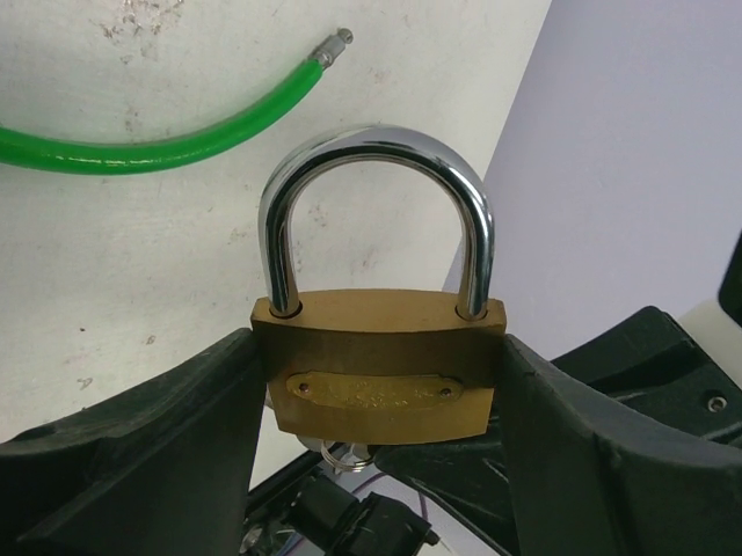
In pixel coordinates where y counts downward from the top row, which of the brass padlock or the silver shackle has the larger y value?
the brass padlock
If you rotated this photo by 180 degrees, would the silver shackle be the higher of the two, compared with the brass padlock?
no
